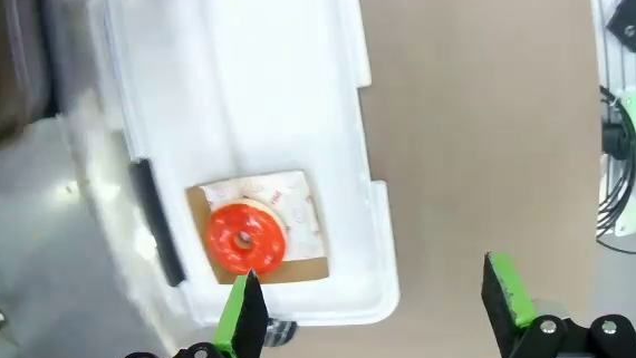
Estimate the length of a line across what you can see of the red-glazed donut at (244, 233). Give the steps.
True size ≈ 9.0 cm
Edges: (206, 236), (285, 236)
Size in the image = 285 - 206 = 79 px
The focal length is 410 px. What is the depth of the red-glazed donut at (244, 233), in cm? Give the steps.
Depth = focal length × true size / size in the image = 410 × 9.0 / 79 = 46.7 cm
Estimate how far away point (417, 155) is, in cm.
41.8
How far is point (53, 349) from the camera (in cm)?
215.6
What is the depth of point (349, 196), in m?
0.433
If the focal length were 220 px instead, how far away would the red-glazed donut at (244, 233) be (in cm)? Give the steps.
Depth = focal length × true size / size in the image = 220 × 9.0 / 79 = 25.1 cm
